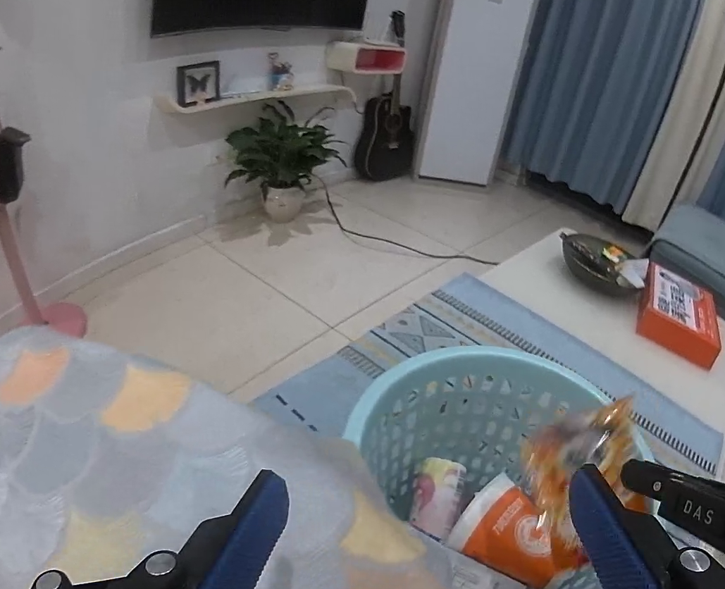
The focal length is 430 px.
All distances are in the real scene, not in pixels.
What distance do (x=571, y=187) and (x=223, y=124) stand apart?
2031 millimetres

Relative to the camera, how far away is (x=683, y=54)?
167.2 centimetres

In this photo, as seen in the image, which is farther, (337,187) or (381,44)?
(337,187)

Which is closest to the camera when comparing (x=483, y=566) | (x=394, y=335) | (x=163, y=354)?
(x=483, y=566)

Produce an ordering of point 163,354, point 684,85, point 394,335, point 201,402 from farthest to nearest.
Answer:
point 684,85 > point 163,354 > point 394,335 > point 201,402

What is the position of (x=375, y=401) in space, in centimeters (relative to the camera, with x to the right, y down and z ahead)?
(1.0, 8.5, 33.7)

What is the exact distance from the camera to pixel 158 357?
4.081 ft

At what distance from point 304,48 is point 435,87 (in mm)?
802

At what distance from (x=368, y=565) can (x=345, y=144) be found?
7.751 feet

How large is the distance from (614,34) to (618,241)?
1.307m

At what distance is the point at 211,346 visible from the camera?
4.279 feet

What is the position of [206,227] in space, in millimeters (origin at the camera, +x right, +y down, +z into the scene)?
(-716, -317, 1883)

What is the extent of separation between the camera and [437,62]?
217.6 centimetres

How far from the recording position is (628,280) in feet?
3.226

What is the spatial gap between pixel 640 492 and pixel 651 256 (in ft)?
5.131

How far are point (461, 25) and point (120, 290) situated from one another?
2093 millimetres

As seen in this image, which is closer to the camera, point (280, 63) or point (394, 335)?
point (394, 335)

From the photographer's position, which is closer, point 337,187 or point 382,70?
point 382,70

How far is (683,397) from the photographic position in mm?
715

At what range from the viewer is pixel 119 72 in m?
1.250

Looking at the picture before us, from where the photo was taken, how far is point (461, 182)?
8.497 feet

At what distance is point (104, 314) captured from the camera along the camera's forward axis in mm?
1390

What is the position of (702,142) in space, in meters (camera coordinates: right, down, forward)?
(1.837, -0.965, 1.793)
